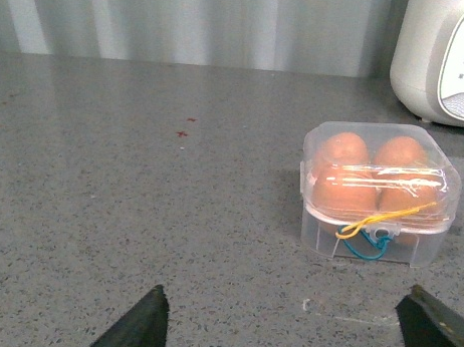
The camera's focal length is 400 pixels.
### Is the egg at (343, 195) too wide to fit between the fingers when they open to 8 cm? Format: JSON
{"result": false}

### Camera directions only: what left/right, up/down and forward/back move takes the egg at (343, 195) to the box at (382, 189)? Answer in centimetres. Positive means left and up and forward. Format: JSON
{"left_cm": -2.4, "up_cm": 0.4, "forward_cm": 0.0}

